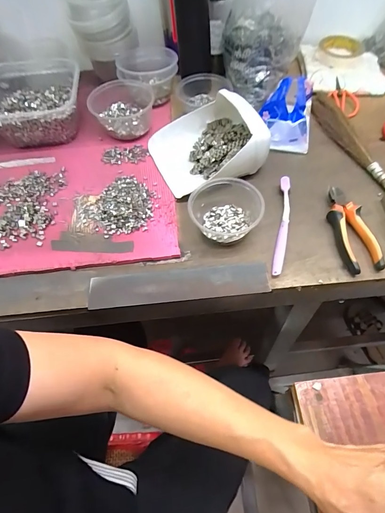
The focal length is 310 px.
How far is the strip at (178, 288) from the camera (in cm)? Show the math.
Opposite edges: (88, 294), (268, 276)
True size parallel to the image plane: about 25.4 cm
Size in the image = sqrt((268 - 88)^2 + (294 - 276)^2) = 181 px
Distance = focal length * true size / size in the image = 310 * 25.4 / 181 = 43.5 cm
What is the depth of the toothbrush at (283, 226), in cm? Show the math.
Opposite edges: (287, 175), (277, 276)
True size parallel to the image plane: about 15.8 cm
Size in the image = sqrt((287 - 277)^2 + (276 - 175)^2) = 101 px
Distance = focal length * true size / size in the image = 310 * 15.8 / 101 = 48.5 cm
